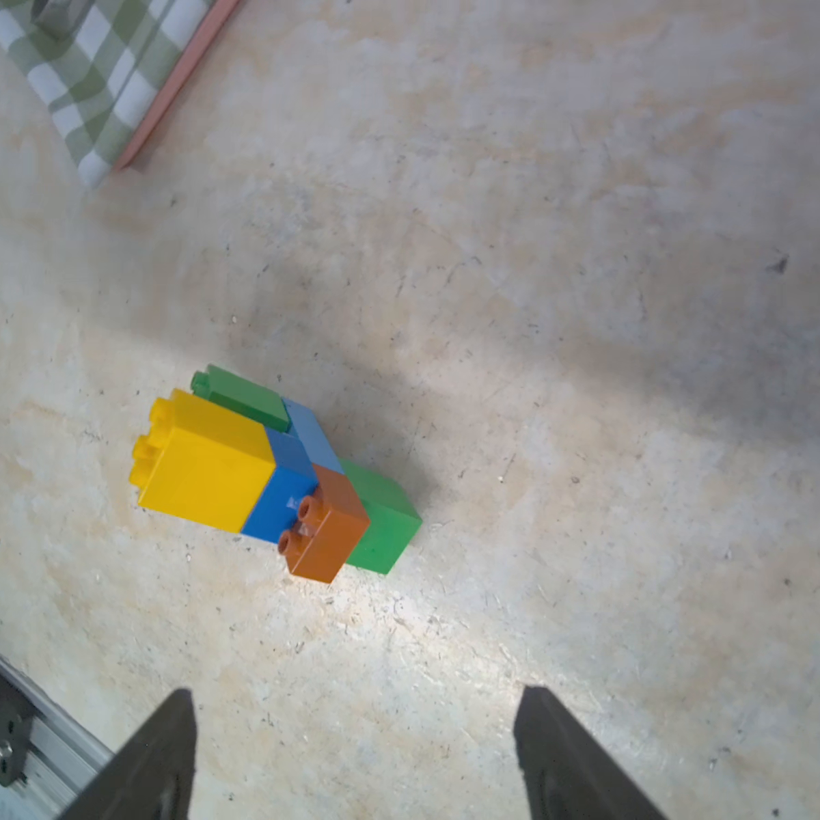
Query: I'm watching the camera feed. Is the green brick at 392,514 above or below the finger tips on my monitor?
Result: The green brick at 392,514 appears above the finger tips in the shot.
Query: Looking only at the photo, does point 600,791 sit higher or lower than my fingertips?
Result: In the photo, point 600,791 appears lower than the fingertips.
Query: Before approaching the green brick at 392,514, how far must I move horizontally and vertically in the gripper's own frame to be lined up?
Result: You'd move 1.1 cm to the right and 3.1 cm down.
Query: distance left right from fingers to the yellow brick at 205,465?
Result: It's 5.6 cm to the left.
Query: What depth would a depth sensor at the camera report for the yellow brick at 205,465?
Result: Close to 15.8 cm.
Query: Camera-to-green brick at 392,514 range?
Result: Somewhere near 20.2 cm.
